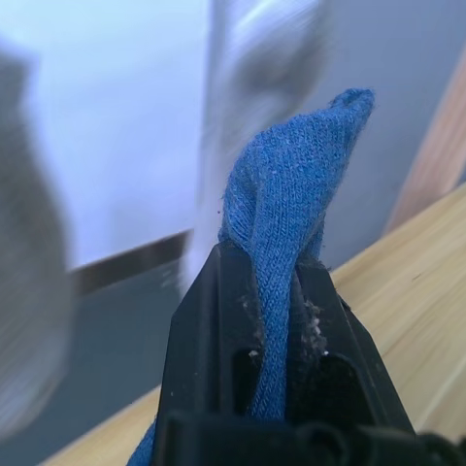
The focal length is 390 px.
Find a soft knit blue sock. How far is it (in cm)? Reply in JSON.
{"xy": [288, 208], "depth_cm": 7.7}
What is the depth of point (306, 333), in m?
0.06
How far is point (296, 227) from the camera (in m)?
0.08
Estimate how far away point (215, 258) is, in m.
0.08
